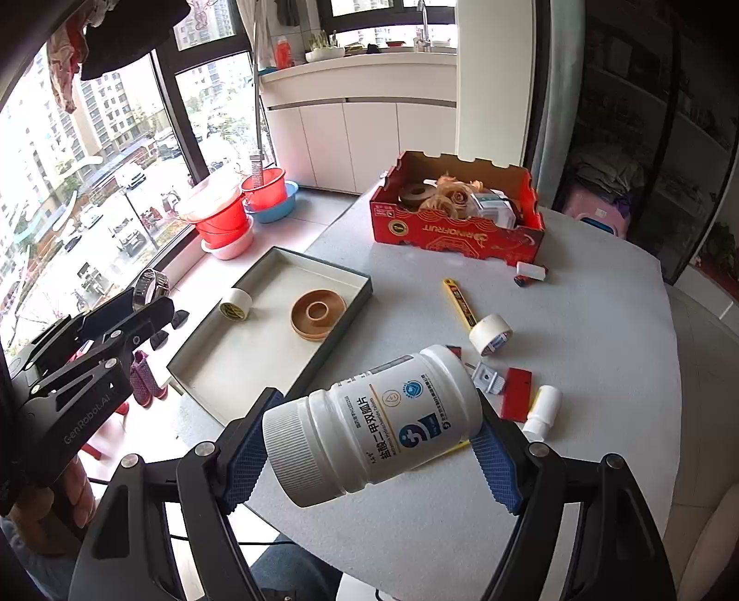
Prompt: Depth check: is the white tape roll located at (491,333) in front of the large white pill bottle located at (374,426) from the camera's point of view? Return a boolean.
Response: false

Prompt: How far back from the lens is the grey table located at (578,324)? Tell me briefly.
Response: The grey table located at (578,324) sits about 36.2 centimeters away.

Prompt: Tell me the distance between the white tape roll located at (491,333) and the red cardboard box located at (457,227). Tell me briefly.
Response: Around 19.2 centimeters.

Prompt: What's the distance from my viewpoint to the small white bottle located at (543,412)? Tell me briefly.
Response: 26.8 centimeters or so.

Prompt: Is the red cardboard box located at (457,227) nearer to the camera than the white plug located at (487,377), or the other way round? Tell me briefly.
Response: The white plug is closer to the camera.

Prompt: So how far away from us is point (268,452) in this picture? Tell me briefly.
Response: That's 7.4 centimeters.

